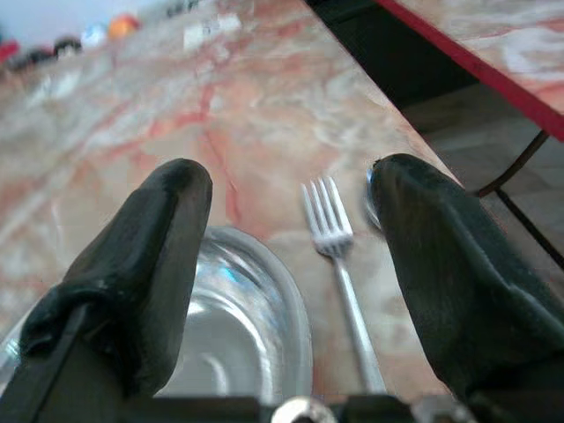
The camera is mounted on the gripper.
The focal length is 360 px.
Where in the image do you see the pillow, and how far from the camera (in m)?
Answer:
no pillow in view
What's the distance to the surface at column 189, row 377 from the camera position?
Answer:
~0.178 m
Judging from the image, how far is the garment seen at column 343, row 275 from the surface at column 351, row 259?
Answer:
not in view
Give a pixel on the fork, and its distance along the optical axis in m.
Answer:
column 340, row 264, 0.199 m
